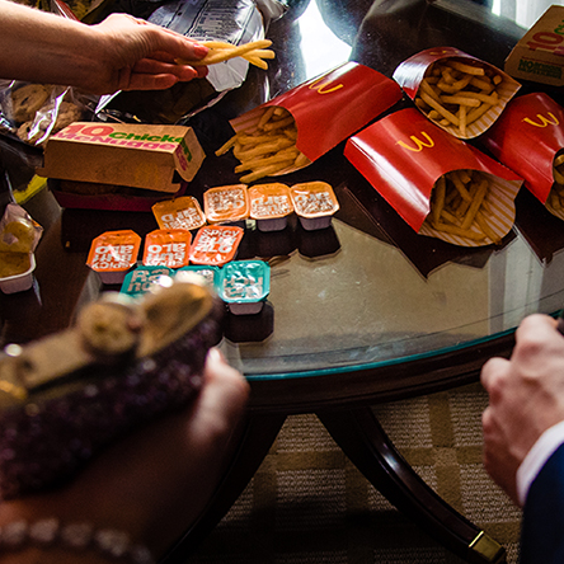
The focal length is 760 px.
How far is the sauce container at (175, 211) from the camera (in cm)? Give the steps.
Edge pixels: (153, 213), (204, 213)
Real span ≈ 7.9 cm
Span in pixels = 204 - 153 = 51 px
Distance = focal length × real span / span in pixels = 760 × 7.9 / 51 = 117.7 cm
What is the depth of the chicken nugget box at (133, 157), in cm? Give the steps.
Edge pixels: (46, 143), (202, 163)
Real span ≈ 24.8 cm
Span in pixels = √((202 - 46)² + (163 - 143)²) = 157 px
Distance = focal length × real span / span in pixels = 760 × 24.8 / 157 = 120.1 cm
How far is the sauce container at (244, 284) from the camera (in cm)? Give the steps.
Edge pixels: (244, 260), (244, 315)
Real span ≈ 7.4 cm
Span in pixels = 315 - 260 = 55 px
Distance = focal length × real span / span in pixels = 760 × 7.4 / 55 = 102.3 cm
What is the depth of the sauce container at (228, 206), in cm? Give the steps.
Edge pixels: (203, 204), (248, 204)
Real span ≈ 6.9 cm
Span in pixels = 248 - 203 = 45 px
Distance = focal length × real span / span in pixels = 760 × 6.9 / 45 = 116.5 cm
